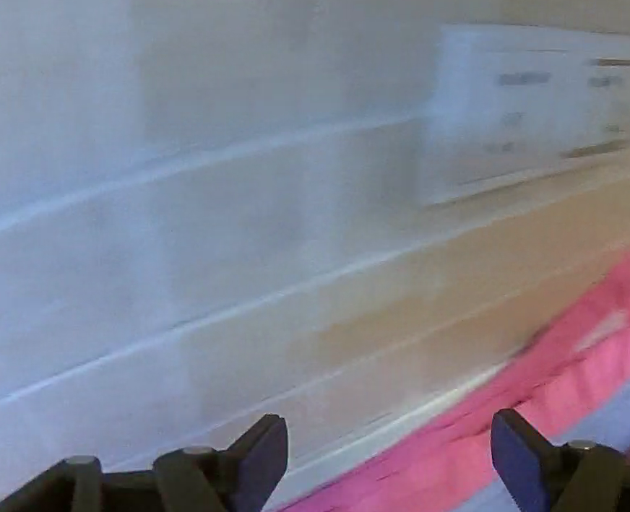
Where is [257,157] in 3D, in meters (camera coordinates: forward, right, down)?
(0.191, -0.021, -0.035)

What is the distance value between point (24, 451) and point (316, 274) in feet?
0.527

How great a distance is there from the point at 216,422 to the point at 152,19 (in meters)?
0.199

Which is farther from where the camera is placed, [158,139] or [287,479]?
[287,479]

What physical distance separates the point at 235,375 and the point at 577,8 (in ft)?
0.802

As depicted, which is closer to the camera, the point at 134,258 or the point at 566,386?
the point at 134,258

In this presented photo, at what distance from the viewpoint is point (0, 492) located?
212 mm

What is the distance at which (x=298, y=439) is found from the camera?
31.7 cm

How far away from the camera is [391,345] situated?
310 millimetres

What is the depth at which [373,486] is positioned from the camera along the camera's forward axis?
1.123ft

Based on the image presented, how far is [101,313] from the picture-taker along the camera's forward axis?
194 millimetres

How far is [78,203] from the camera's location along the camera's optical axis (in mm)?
165

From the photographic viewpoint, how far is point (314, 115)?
192 millimetres

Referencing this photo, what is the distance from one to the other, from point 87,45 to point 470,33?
0.480ft

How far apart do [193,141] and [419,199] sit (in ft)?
0.378

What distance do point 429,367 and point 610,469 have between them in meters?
0.270

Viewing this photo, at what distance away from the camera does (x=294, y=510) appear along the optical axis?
32.8 centimetres

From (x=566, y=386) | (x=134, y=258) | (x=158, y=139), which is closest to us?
(x=158, y=139)

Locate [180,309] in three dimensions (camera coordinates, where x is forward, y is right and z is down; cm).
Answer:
(21.4, -5.5, 2.1)

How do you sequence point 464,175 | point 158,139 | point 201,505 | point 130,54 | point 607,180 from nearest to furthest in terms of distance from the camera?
point 201,505 < point 130,54 < point 158,139 < point 464,175 < point 607,180

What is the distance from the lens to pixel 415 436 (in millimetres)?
362

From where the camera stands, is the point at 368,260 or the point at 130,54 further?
the point at 368,260

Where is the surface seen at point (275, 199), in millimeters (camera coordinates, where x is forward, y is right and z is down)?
(207, -15, -22)
